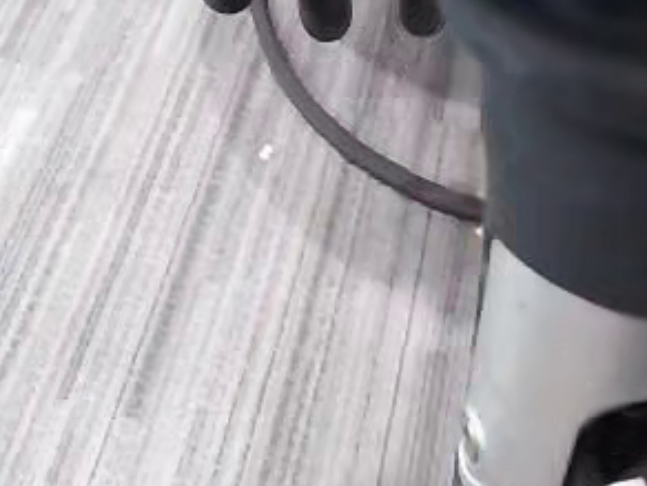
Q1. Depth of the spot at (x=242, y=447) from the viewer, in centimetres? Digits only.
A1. 64.5

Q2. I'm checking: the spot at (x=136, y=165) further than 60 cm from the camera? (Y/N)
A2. Y.

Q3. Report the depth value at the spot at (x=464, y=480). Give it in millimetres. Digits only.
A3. 123

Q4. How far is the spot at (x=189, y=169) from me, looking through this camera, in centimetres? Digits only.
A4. 77.0

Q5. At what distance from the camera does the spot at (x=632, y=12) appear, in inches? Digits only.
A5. 2.3

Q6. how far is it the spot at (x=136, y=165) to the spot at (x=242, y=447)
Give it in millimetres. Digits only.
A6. 337

